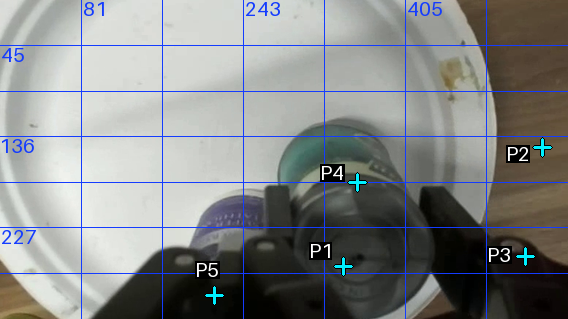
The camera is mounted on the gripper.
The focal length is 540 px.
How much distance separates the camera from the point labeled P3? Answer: 4.9 inches.
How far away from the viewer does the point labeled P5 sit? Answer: 4.5 inches.
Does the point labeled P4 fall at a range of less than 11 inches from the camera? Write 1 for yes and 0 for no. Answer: 1
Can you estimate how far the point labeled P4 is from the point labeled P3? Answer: 1.9 inches.
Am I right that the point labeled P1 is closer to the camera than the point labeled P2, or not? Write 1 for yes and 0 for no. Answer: 1
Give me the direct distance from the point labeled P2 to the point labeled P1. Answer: 4.5 inches.
